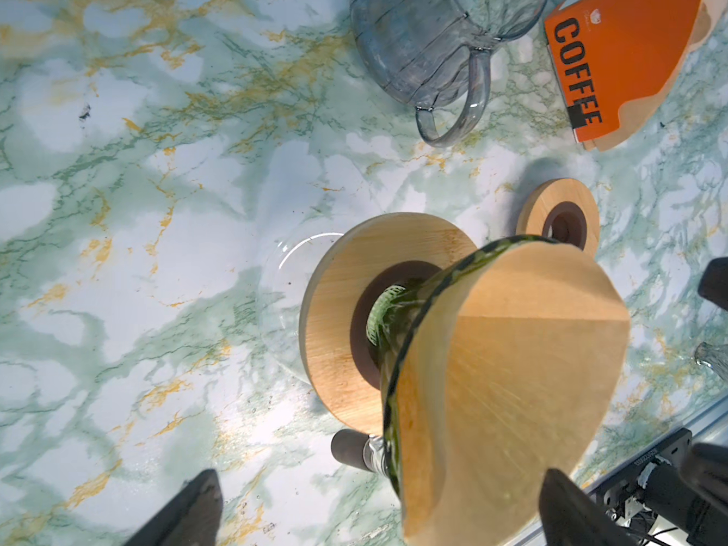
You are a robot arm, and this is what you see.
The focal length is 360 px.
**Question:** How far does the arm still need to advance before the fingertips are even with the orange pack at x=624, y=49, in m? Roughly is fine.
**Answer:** 0.27 m.

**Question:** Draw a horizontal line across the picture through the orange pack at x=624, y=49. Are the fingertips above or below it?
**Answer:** Below.

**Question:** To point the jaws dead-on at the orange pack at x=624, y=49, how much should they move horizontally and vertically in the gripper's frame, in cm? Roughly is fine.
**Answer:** Right 20 cm, up 11 cm.

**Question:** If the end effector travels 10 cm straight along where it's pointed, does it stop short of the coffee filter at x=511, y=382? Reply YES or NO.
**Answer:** NO.

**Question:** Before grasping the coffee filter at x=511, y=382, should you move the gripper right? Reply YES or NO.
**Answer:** YES.

